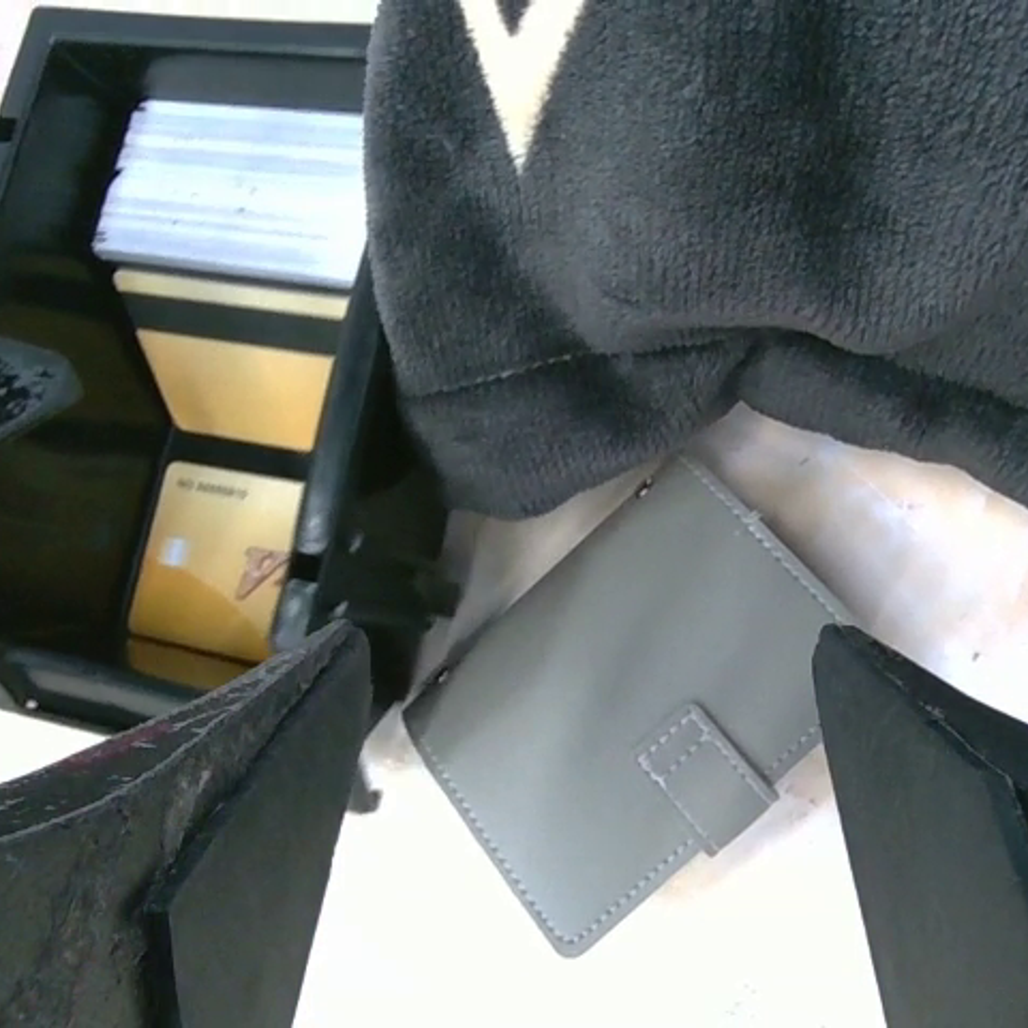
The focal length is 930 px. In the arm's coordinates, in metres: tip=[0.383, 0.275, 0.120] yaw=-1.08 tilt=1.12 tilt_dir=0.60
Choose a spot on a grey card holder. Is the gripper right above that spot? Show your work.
Grey card holder: pixel (630, 707)
Going straight down, the gripper lands at: (668, 681)
Offset right in the picture ≈ -0.009 m
Offset up in the picture ≈ -0.006 m
Picture right, in the arm's axes = (cos(yaw), sin(yaw)) = (cos(-1.08), sin(-1.08)) = (0.471, -0.882)
Picture up, in the arm's axes = (-sin(yaw), cos(yaw)) = (0.882, 0.471)
Move = offset right * picture right + offset up * picture up = -0.009 * (0.471, -0.882) + (-0.006) * (0.882, 0.471) = (-0.010, 0.005) m
Goal = tip + move = (0.383, 0.275) + (-0.010, 0.005) = (0.373, 0.280) m
Length of the move = sqrt((-0.010)^2 + 0.005^2) = 0.011 m
Lined up (within 0.02 m)? 0.011 < 0.02, so yes
